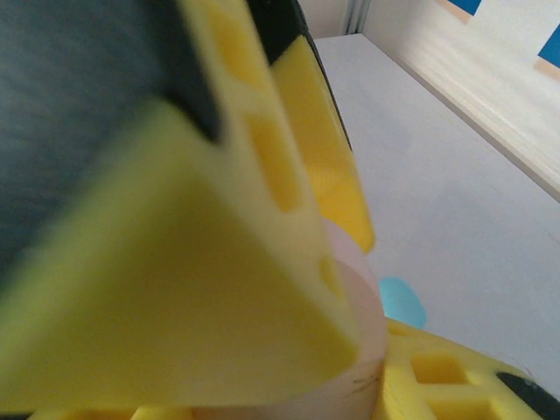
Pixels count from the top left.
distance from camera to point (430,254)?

16.0 inches.

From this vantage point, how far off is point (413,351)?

2.8 inches.

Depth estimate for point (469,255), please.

16.1 inches.

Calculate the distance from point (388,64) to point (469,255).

17.1 inches.

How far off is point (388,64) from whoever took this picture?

26.6 inches.

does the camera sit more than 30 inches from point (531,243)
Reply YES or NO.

NO.

